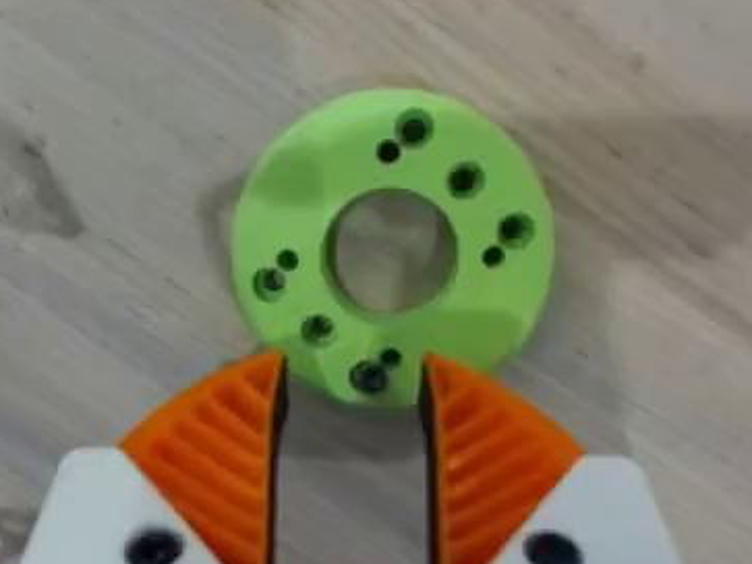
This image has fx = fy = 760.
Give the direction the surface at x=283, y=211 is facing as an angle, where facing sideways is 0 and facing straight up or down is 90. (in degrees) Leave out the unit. 84
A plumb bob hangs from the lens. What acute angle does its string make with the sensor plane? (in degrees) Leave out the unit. 83
